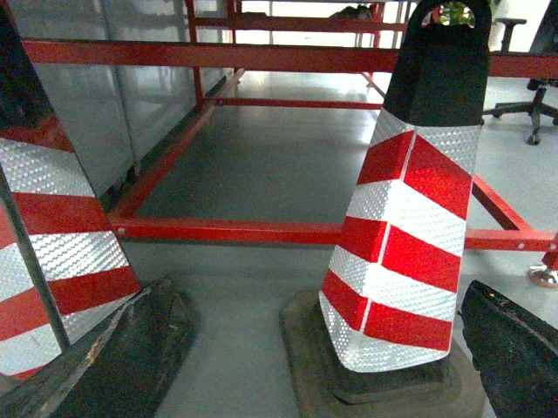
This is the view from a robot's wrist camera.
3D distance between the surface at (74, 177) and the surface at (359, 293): 455 mm
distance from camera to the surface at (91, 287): 534 mm
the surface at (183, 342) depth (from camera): 714 mm
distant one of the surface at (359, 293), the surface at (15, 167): the surface at (359, 293)
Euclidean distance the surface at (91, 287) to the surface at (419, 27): 583 mm
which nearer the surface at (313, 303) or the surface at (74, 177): the surface at (74, 177)
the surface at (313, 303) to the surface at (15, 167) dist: 612 mm
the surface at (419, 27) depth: 433 mm
